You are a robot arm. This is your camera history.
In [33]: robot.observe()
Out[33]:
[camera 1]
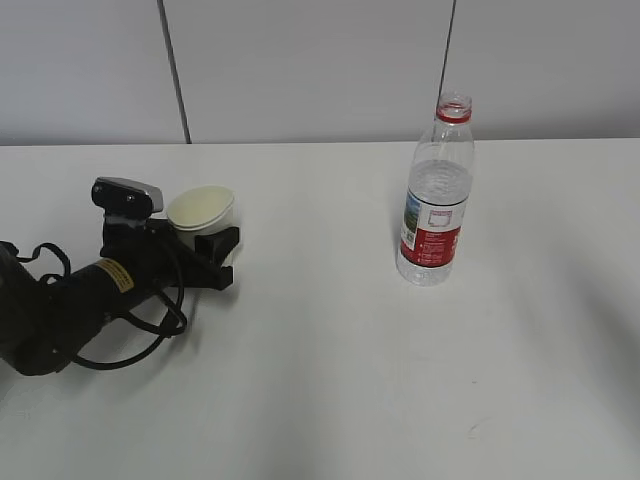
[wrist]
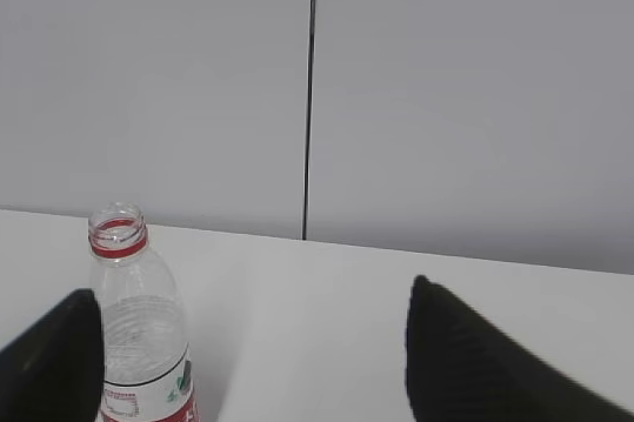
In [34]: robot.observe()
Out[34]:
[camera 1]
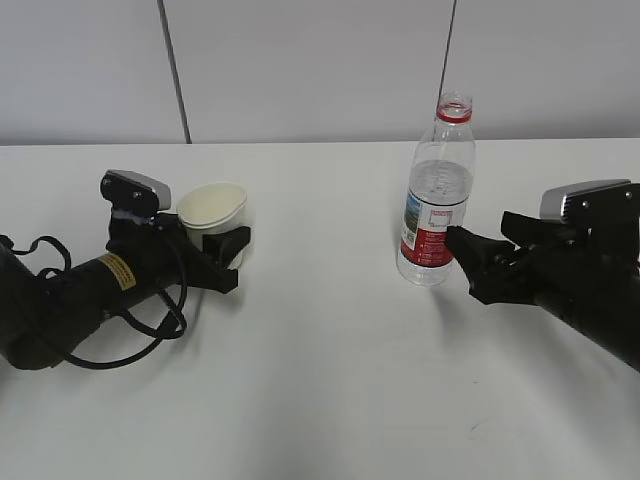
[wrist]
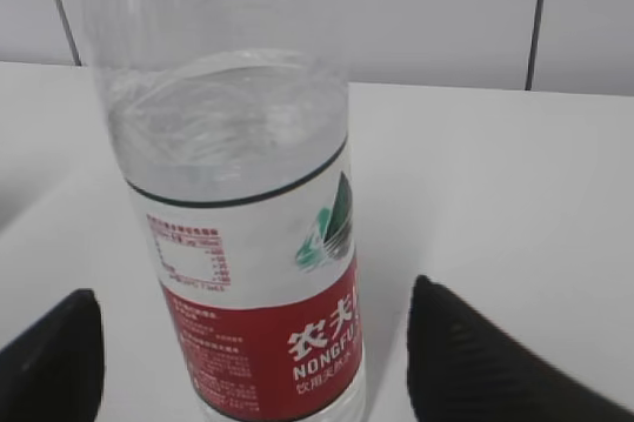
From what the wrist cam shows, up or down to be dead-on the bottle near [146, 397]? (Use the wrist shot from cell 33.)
down

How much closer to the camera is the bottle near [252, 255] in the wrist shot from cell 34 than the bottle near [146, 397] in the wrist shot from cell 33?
8.0 inches

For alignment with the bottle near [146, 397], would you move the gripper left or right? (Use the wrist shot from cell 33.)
left

